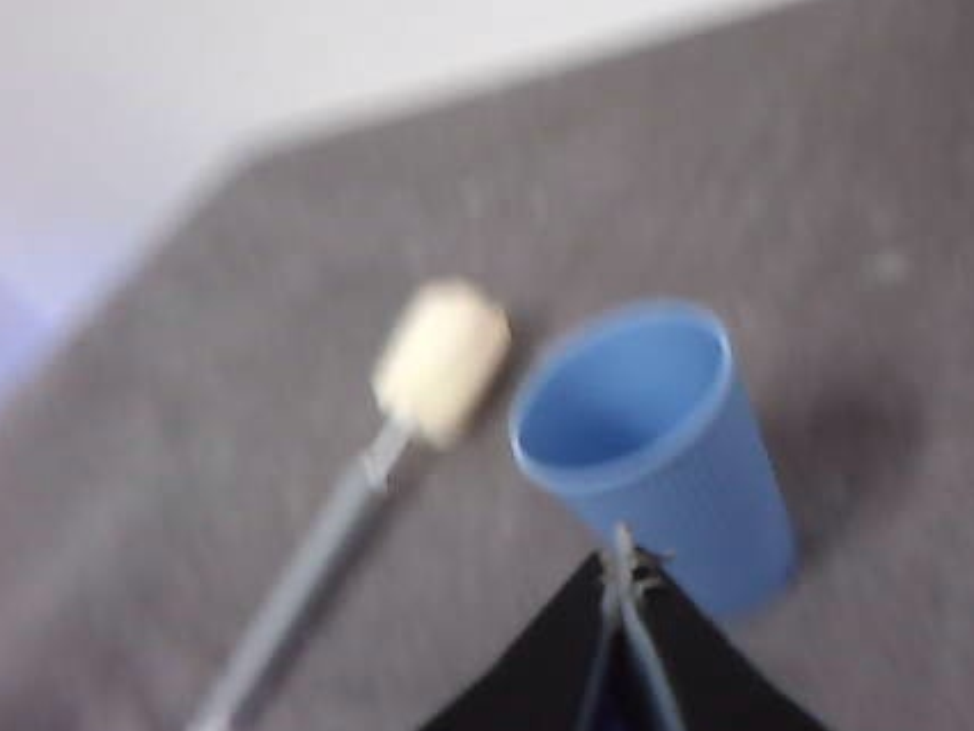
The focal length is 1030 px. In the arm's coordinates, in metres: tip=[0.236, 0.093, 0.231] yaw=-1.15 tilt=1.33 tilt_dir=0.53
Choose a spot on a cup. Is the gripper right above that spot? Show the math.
Cup: at (635, 429)
Spot straight below the gripper: below the picture
Gap right in the picture ≈ -0.056 m
Gap up in the picture ≈ 0.223 m
Picture right, in the arm's axes = (cos(yaw), sin(yaw)) = (cos(-1.15), sin(-1.15)) = (0.408, -0.913)
Picture up, in the arm's axes = (-sin(yaw), cos(yaw)) = (0.913, 0.408)
Move = gap right * picture right + gap up * picture up = -0.056 * (0.408, -0.913) + 0.223 * (0.913, 0.408) = (0.181, 0.142) m
Target = tip + move = (0.236, 0.093) + (0.181, 0.142) = (0.417, 0.235) m
Distance to move = sqrt(0.181^2 + 0.142^2) = 0.230 m
Lined up (within 0.02 m)? 0.230 >= 0.02, so no
